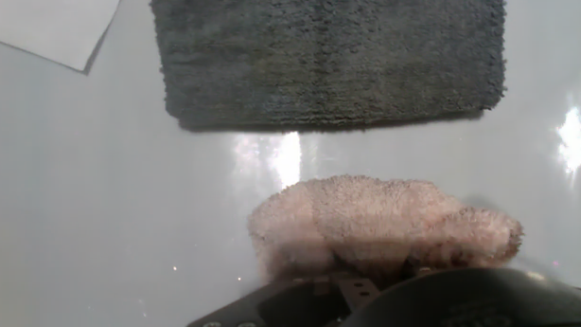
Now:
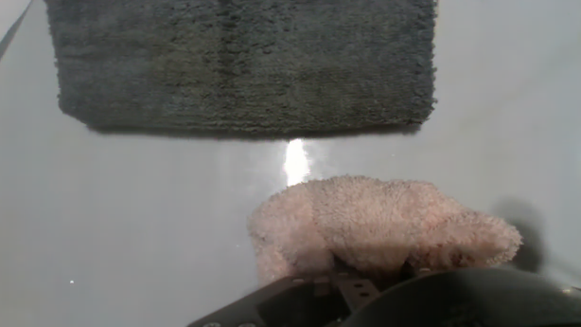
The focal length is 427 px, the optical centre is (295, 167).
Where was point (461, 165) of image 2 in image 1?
[521, 146]
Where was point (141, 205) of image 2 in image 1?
[234, 196]
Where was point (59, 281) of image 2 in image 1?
[164, 269]
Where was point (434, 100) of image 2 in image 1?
[504, 89]
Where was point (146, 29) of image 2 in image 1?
[247, 36]
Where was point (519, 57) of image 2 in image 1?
[566, 46]
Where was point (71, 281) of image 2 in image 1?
[175, 269]
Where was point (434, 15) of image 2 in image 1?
[504, 13]
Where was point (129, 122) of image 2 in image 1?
[228, 121]
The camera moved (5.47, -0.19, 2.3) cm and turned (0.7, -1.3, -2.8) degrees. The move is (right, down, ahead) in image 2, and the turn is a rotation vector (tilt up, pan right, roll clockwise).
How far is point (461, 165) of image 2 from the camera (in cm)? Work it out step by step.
Same point in image 1: (521, 146)
Lens distortion: small
With the camera's turn undone = (521, 146) rotated by (-0.7, 1.3, 2.8) degrees = (534, 162)
Disparity in x = 534 - 461 = 73 px
Pixels from centre = 534 - 295 = 239 px
Depth = (focal length * move right - pixels from centre * move ahead) / disparity = (427 * 5.47 - 239 * 2.3) / 73 = (2335.69 - 549.7) / 73 = 1785.99 / 73 = 24.5 cm
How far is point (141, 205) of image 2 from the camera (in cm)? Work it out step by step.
Same point in image 1: (234, 196)
Lens distortion: small
With the camera's turn undone = (234, 196) rotated by (-0.7, 1.3, 2.8) degrees = (242, 198)
Disparity in x = 242 - 141 = 101 px
Pixels from centre = 242 - 295 = -53 px
Depth = (focal length * move right - pixels from centre * move ahead) / disparity = (427 * 5.47 - (-53) * 2.3) / 101 = (2335.69 - (-121.9)) / 101 = 2457.59 / 101 = 24.3 cm
